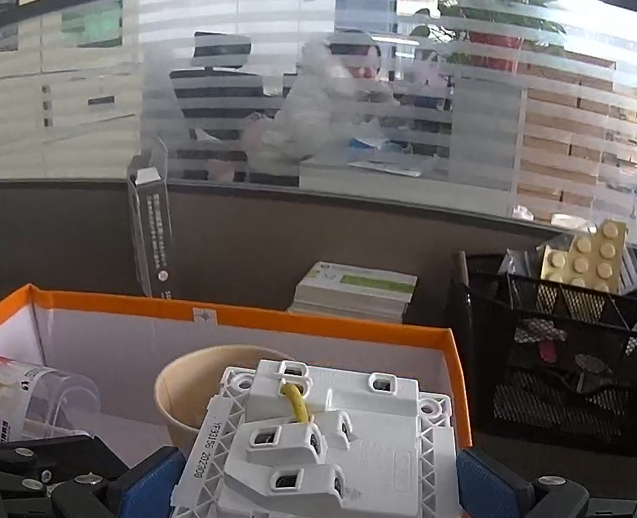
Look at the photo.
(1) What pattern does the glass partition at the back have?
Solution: It has horizontal frosted stripes.
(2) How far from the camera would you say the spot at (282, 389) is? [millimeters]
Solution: It's about 128 mm away.
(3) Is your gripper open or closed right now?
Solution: It is open, with its fingers spread apart on either side of the white plastic part.
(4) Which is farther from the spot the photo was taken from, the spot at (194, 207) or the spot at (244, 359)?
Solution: The spot at (194, 207) lies farther out.
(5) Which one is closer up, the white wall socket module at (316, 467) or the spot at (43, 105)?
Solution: The white wall socket module at (316, 467) is closer.
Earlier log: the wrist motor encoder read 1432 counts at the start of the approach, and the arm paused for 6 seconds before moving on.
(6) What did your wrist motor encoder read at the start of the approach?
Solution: It read 1432 counts.
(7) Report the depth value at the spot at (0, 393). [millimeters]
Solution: Approximately 171 mm.
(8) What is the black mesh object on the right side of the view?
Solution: A desk organizer
